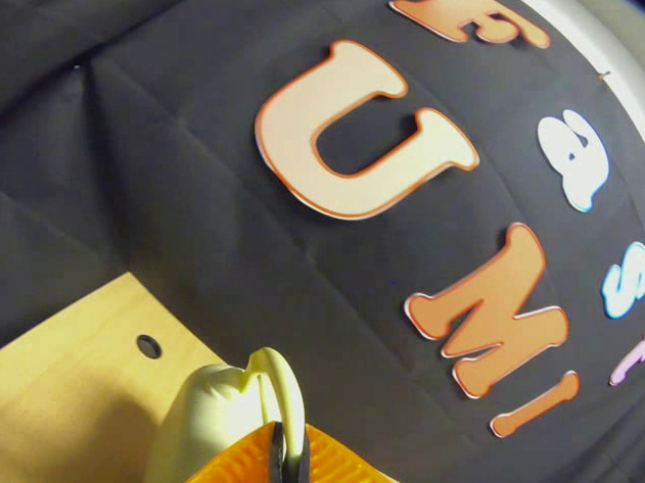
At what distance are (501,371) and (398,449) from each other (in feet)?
1.26

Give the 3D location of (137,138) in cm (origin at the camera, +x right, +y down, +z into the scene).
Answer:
(-36.5, -25.4, 56.2)

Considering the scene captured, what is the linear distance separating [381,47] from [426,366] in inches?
30.26

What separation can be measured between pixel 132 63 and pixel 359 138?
508 millimetres

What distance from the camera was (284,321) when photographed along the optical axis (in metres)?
0.65

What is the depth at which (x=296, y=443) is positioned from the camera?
0.333 feet

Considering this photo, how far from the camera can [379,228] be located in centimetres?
60.5

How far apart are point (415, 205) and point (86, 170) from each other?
0.69 m

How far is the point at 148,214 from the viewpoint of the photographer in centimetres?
60.1

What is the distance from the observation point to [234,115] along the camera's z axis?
1.831 feet

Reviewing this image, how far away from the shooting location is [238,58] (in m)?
0.53

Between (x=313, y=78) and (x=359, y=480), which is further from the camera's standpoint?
(x=313, y=78)

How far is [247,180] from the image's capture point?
23.07 inches

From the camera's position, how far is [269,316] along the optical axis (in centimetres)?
64.7

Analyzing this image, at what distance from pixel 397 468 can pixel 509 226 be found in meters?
0.84

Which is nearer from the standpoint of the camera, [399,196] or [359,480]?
[359,480]

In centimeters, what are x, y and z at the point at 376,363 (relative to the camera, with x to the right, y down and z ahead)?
(12.4, 29.9, 66.5)

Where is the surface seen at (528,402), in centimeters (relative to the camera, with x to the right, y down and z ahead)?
(60.5, 48.1, 68.2)

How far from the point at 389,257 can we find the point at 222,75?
0.52m

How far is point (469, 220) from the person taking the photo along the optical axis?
1.984 feet

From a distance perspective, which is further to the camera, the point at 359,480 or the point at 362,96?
the point at 362,96
